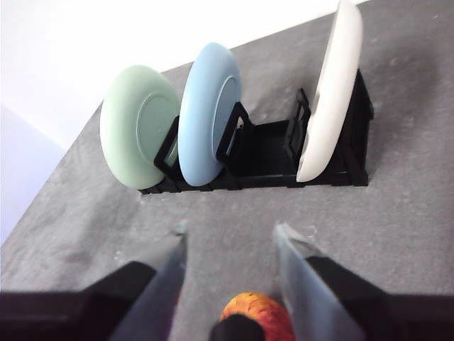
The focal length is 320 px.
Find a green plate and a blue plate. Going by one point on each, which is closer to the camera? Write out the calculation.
Green plate: at (140, 104), depth ≈ 47.3 cm
Blue plate: at (211, 94), depth ≈ 36.8 cm
Depths: 36.8 < 47.3
Answer: blue plate
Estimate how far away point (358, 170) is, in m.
0.36
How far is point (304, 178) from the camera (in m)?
0.34
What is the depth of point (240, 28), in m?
0.73
